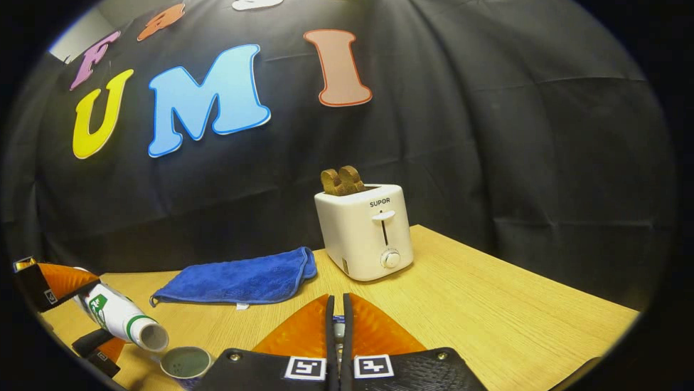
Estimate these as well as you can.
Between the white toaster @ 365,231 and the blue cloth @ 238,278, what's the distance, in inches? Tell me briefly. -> Straight-line distance, the white toaster @ 365,231 to the blue cloth @ 238,278: 10.8in.
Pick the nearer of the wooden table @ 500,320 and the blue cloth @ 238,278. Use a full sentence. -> Weighing the wooden table @ 500,320 against the blue cloth @ 238,278 for camera distance, the nearer is the wooden table.
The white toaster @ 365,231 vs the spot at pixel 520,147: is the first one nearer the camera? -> yes
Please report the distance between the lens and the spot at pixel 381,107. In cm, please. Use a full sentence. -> From the viewpoint of this photo, the spot at pixel 381,107 is 60.9cm away.
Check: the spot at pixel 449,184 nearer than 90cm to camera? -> yes
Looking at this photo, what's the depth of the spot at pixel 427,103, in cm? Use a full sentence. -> Measured from the camera, the spot at pixel 427,103 is 57.6cm away.
